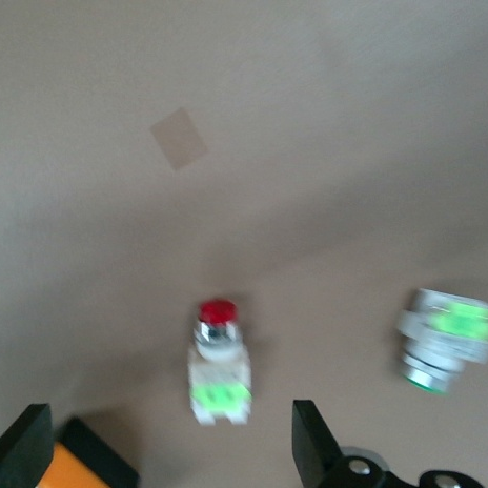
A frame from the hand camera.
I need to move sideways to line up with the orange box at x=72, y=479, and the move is 7.0 centimeters to the left.
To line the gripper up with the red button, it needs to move 2.3 centimeters to the right.
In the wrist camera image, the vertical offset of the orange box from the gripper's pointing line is 8.6 centimeters down.
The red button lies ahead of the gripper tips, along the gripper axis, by 8.9 centimeters.
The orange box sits 25.5 centimeters from the camera.
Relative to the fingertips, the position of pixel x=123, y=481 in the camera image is lower.
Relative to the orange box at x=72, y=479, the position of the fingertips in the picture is higher.
